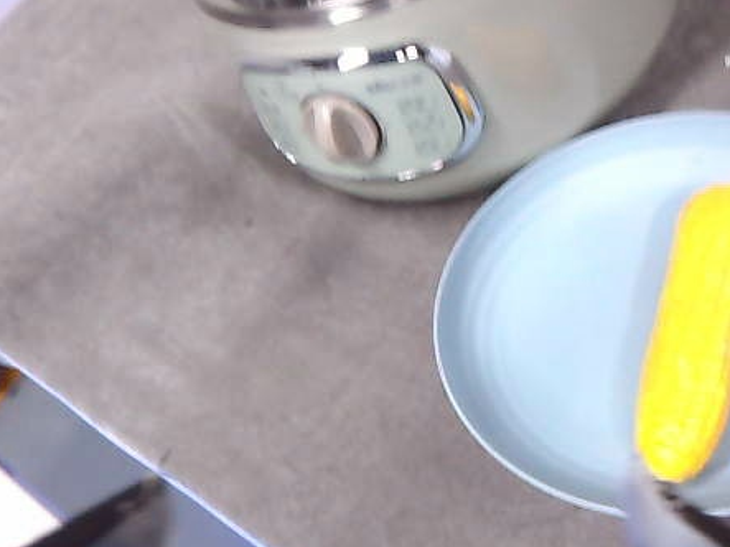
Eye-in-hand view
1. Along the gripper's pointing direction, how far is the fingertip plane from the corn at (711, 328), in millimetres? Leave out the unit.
154
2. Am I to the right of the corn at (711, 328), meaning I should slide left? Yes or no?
no
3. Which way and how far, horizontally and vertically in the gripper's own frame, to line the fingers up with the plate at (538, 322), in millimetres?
66 right, then 44 down
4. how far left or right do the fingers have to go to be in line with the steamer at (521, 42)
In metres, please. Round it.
0.05 right
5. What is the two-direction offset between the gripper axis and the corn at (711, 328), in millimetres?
119 right, then 23 down
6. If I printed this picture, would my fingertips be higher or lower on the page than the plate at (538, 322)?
lower
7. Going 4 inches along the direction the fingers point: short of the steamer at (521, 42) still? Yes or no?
yes
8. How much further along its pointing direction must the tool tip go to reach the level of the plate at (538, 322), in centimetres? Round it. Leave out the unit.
22
